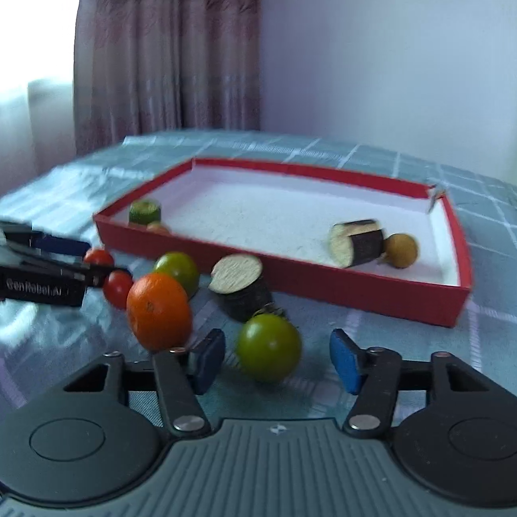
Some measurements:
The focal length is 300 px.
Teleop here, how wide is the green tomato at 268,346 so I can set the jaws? I'd put it at 3.2 cm.
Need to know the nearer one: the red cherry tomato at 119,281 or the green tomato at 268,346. I'd say the green tomato.
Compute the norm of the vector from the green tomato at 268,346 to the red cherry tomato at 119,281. Just about 11.6 cm.
